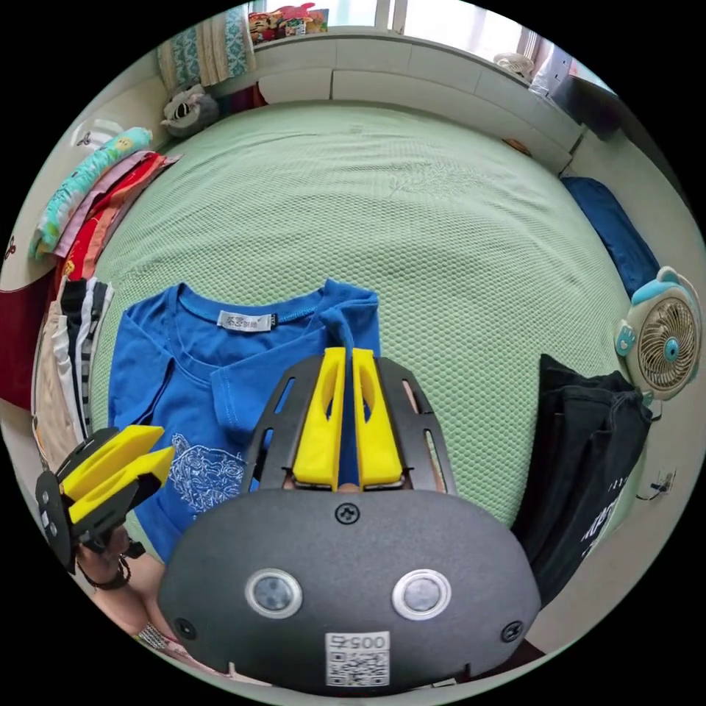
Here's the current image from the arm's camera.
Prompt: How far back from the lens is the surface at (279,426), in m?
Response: Looks like 0.073 metres.

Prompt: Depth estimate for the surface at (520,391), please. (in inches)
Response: About 7.4 inches from the camera.

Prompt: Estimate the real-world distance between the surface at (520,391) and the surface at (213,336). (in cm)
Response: That's roughly 35.0 centimetres.

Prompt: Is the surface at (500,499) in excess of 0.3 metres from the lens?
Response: No

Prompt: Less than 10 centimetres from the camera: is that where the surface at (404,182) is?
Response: No

